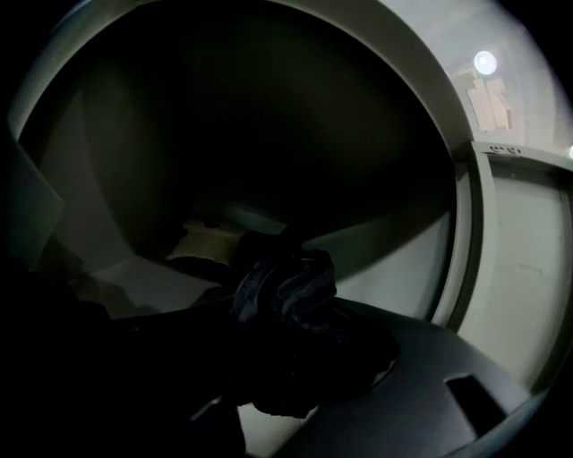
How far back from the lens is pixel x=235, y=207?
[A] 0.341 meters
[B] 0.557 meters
A
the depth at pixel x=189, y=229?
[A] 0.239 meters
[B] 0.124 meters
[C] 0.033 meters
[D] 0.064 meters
A
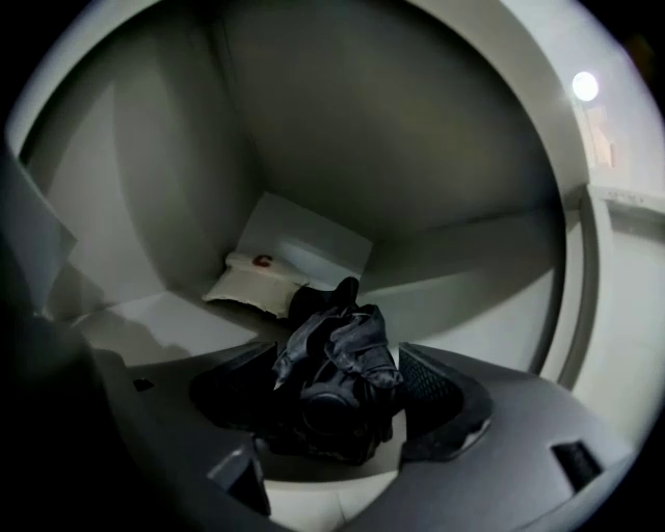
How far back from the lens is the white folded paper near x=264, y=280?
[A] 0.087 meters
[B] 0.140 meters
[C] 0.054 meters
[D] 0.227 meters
D
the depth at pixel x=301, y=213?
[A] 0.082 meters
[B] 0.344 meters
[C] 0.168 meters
B
